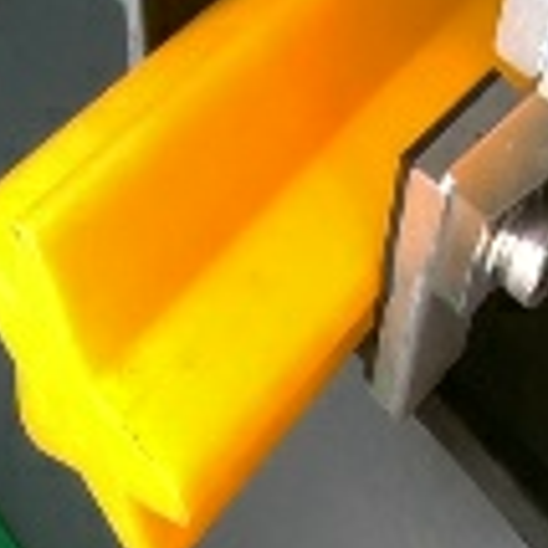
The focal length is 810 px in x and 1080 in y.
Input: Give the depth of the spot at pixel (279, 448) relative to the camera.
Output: ~11.0 in.
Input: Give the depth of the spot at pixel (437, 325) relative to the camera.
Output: ~5.1 in.
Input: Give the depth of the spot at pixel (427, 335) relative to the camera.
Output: ~5.1 in.
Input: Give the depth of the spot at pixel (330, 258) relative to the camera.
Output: ~5.1 in.
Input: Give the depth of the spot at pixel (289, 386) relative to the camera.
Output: ~4.7 in.
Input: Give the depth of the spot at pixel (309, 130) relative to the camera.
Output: ~5.4 in.
